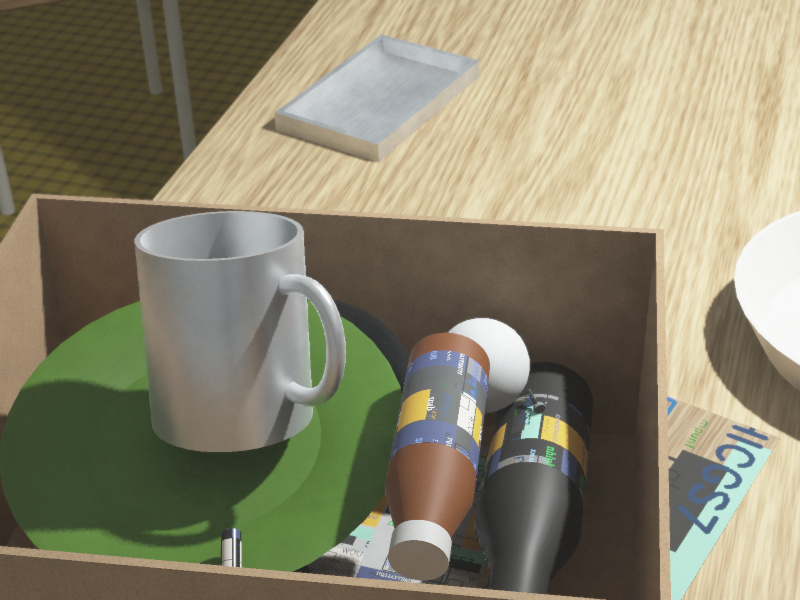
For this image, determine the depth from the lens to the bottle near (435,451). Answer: 0.711m
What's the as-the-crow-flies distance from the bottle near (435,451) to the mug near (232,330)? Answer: 0.121m
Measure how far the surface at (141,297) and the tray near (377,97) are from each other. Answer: 0.633m
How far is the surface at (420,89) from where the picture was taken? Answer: 1.345m
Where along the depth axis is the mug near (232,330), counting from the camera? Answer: 0.721m
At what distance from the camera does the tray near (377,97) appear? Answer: 1.335m
